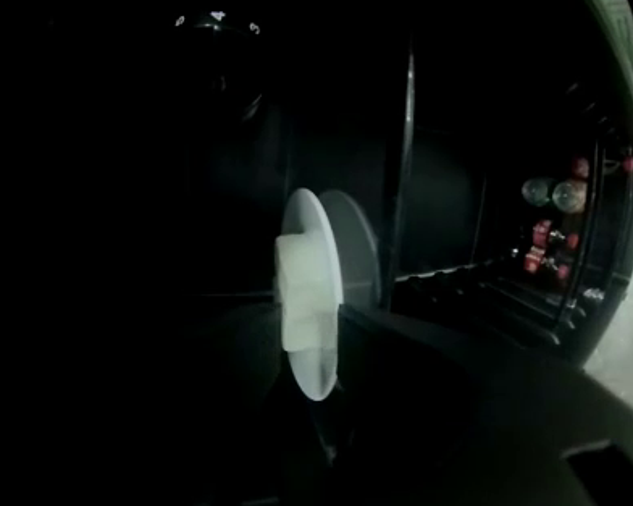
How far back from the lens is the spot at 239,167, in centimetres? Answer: 31 cm.
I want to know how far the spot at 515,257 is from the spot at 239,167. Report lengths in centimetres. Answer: 64 cm.
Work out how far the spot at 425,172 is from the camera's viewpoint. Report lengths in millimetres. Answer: 397 mm.
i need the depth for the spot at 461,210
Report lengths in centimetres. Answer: 45 cm.
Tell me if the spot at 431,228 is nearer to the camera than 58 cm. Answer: Yes.
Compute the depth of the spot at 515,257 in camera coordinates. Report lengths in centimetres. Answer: 51 cm.
